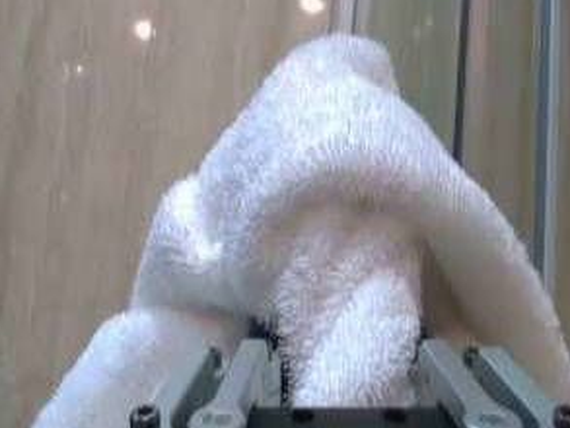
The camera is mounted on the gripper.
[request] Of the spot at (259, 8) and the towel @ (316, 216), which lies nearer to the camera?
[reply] the towel @ (316, 216)
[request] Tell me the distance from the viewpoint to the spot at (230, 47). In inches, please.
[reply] about 36.7 inches
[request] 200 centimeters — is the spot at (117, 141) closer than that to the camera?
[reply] yes
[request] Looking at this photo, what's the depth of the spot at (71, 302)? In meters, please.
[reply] about 0.857 meters
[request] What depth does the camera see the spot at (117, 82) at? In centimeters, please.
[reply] about 89.3 centimeters
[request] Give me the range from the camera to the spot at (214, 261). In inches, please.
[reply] about 8.0 inches
